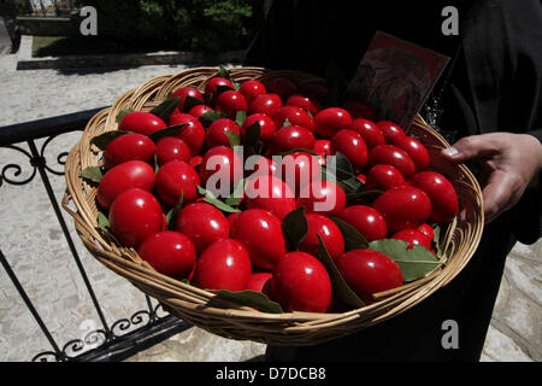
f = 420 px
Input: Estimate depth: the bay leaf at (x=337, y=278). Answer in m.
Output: Around 0.366 m
